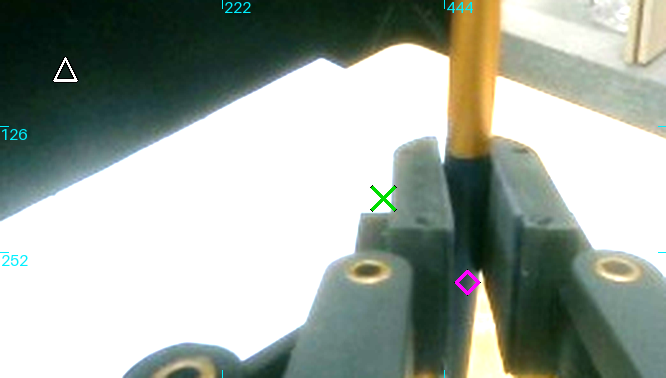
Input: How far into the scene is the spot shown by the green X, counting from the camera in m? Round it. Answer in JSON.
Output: {"answer_m": 0.36}
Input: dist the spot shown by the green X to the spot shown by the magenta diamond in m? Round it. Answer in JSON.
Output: {"answer_m": 0.26}
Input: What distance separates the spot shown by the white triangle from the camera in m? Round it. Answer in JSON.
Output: {"answer_m": 0.80}
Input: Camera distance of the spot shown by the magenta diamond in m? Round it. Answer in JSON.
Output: {"answer_m": 0.10}
